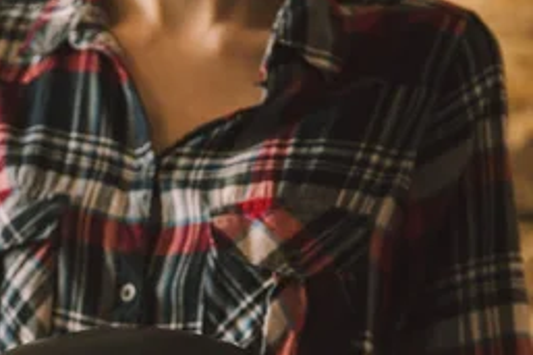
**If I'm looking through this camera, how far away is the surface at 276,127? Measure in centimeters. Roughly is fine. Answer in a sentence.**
The depth of the surface at 276,127 is 181 centimeters.

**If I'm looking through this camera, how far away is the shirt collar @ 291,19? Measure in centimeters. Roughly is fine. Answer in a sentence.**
The depth of the shirt collar @ 291,19 is 180 centimeters.

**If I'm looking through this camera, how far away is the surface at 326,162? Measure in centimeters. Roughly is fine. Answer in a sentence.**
The depth of the surface at 326,162 is 180 centimeters.

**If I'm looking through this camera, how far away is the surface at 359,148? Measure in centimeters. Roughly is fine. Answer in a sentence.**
The depth of the surface at 359,148 is 180 centimeters.

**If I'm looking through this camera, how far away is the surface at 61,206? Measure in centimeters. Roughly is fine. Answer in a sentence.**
The depth of the surface at 61,206 is 181 centimeters.

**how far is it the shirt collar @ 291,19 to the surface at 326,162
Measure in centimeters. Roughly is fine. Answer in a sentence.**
The segment joining the shirt collar @ 291,19 and the surface at 326,162 has a length of 11 centimeters.

